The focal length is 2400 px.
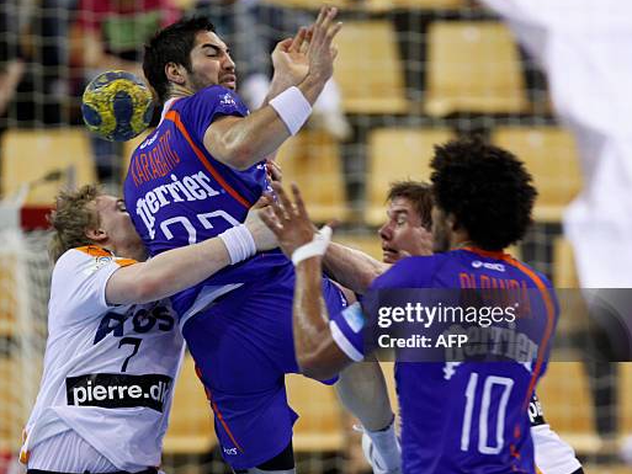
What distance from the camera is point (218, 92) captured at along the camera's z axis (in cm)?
933

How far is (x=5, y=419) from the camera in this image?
53.1 ft

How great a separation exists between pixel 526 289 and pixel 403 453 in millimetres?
670

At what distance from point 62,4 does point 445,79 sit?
11.9ft

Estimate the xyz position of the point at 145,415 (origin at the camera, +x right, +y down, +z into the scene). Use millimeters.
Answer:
(-672, 706, 9462)

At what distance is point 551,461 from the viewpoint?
9.22 metres

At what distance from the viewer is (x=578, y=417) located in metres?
18.0

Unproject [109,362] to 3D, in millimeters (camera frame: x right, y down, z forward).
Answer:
(-814, 494, 9422)

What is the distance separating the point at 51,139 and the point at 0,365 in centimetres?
309

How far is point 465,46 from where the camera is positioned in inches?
837

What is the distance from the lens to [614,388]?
60.2 ft

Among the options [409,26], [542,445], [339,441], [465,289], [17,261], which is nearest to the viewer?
[465,289]

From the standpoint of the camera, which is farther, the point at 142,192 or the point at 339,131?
the point at 339,131

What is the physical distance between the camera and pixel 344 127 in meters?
19.8

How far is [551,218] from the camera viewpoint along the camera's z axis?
19032 mm

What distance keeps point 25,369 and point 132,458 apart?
636cm

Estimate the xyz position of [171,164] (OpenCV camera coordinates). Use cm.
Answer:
(-57, -29, 946)

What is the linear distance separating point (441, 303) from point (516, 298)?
0.25m

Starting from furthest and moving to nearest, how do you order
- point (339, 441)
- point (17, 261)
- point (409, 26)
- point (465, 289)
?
point (409, 26)
point (339, 441)
point (17, 261)
point (465, 289)

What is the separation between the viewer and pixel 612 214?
58.3 feet

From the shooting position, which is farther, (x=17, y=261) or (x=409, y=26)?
(x=409, y=26)

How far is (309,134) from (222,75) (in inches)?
391

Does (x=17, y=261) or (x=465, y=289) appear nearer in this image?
(x=465, y=289)
